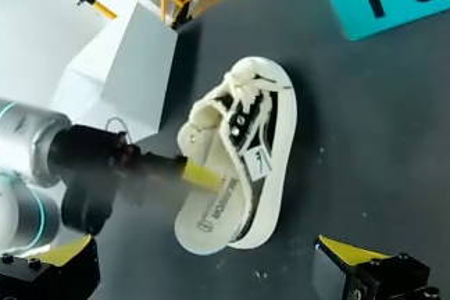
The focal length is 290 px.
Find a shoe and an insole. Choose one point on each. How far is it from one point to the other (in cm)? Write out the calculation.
Shoe: pixel (238, 134), depth: about 30.6 cm
Insole: pixel (210, 220), depth: about 29.6 cm
Difference across the image: about 9.4 cm
Depth difference = 30.6 - 29.6 = 1.0 cm
Total distance = sqrt(difference across the image^2 + depth difference^2) = sqrt(9.4^2 + 1.0^2) = 9.5 cm
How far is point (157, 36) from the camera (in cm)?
63.9
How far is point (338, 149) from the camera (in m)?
0.313
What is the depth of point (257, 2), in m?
0.548
